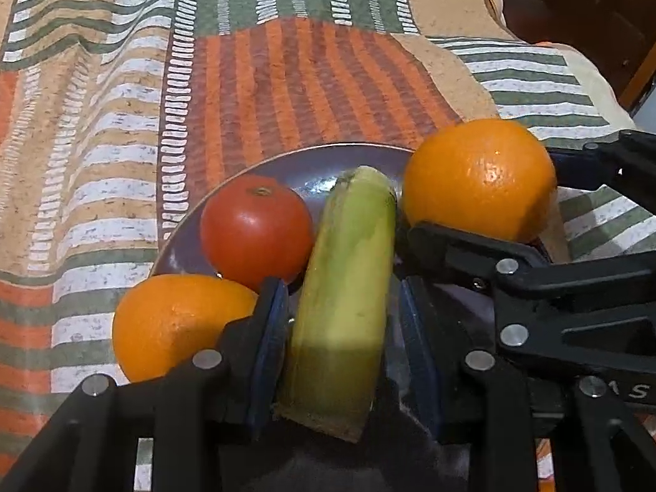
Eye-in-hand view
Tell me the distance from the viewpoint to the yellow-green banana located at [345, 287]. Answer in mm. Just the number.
139
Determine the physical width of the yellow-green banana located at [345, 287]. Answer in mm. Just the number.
35
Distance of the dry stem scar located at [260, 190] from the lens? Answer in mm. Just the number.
155
